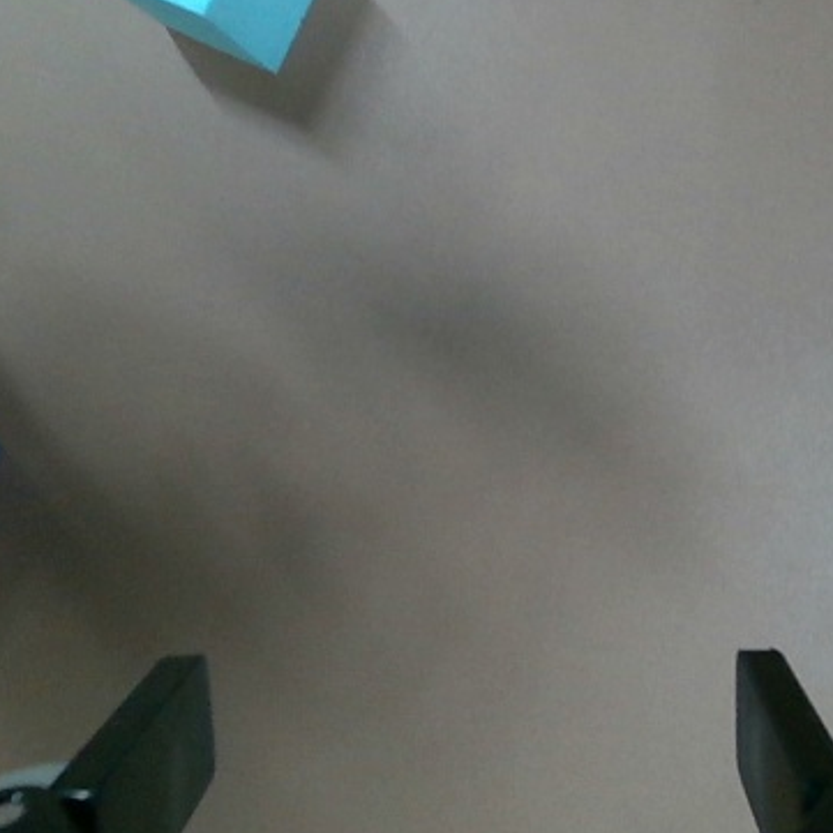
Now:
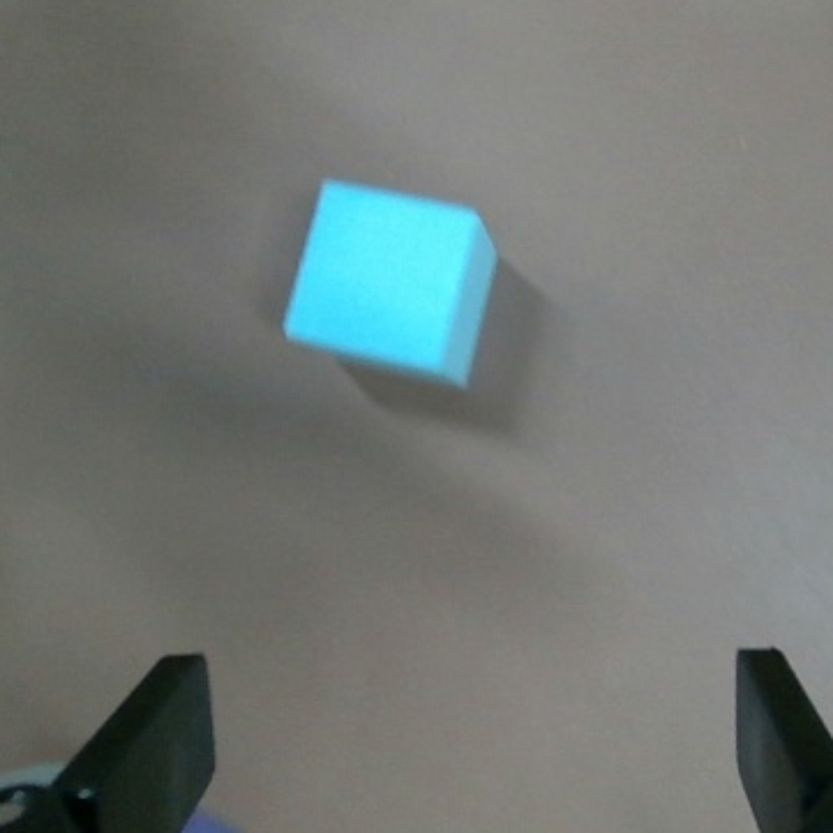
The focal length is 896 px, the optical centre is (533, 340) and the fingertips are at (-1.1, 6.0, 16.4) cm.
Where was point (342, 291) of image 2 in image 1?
out of view
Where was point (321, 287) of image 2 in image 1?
out of view
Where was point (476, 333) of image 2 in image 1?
[296, 21]
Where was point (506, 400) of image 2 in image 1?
[316, 98]
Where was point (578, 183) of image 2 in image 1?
out of view
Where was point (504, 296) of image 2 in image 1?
out of view
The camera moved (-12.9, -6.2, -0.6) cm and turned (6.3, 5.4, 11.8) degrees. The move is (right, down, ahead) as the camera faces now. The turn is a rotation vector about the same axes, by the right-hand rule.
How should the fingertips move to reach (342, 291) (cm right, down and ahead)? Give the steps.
In image 1: out of view, so can't triangulate
Estimated depth ~ 32.2 cm
Right of the camera = (x - centre x) * depth / focal length = (342 - 533) * 32.2 / 896 = -6.9 cm
Down from the camera = (y - centre y) * depth / focal length = (291 - 340) * 32.2 / 896 = -1.8 cm
Offset = (right, down, depth) - fingertips = (-6.9, -1.8, 32.2) - (-1.1, 6.0, 16.4) = (-5.8, -7.8, 15.8) cm
Would the fingertips close on that exact spot? no
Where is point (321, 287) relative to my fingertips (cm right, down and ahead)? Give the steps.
In image 1: out of view, so can't triangulate
Estimated depth ~ 32.3 cm
Right of the camera = (x - centre x) * depth / focal length = (321 - 533) * 32.3 / 896 = -7.6 cm
Down from the camera = (y - centre y) * depth / focal length = (287 - 340) * 32.3 / 896 = -1.9 cm
Offset = (right, down, depth) - fingertips = (-7.6, -1.9, 32.3) - (-1.1, 6.0, 16.4) = (-6.5, -7.9, 15.9) cm
Would the fingertips close on that exact spot? no
